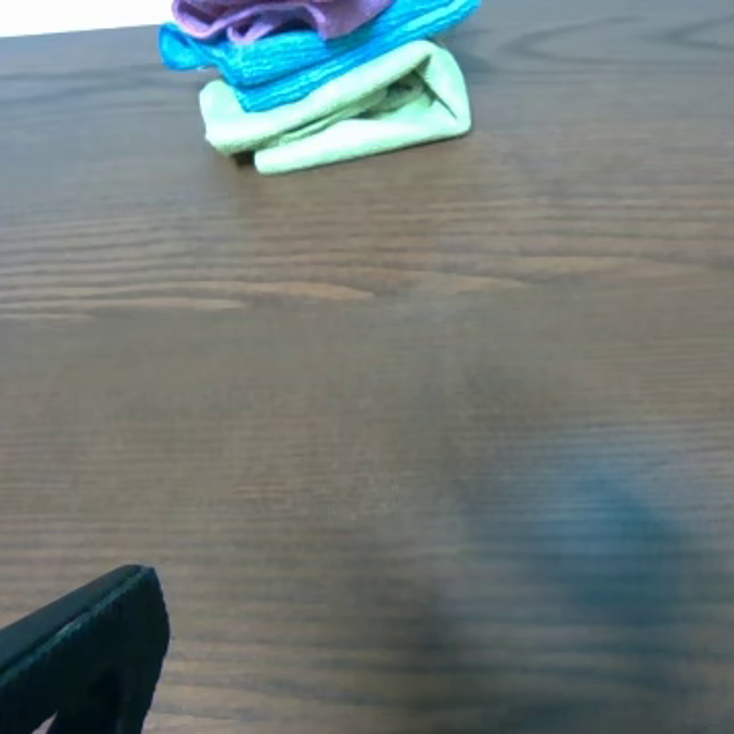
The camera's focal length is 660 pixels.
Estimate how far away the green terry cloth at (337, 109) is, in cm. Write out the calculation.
Real size ≈ 14.9 cm
Edges: (207, 134), (464, 85)
Apparent size = sqrt((464 - 207)^2 + (134 - 85)^2) = 262 px
Depth = focal length * real size / apparent size = 660 * 14.9 / 262 = 37.5 cm
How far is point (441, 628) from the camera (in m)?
0.213
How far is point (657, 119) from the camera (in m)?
0.402
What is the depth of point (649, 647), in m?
0.205
